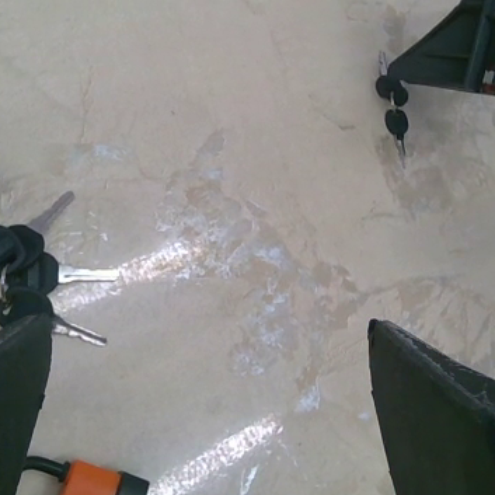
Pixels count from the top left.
**Question:** If the camera were level and pointing due north, would the key at (x=21, y=302) be toward the west or east?
**Answer:** west

**Question:** If the centre marker had to be moved to sit on the key at (x=21, y=302), should the marker go right or left?
**Answer:** left

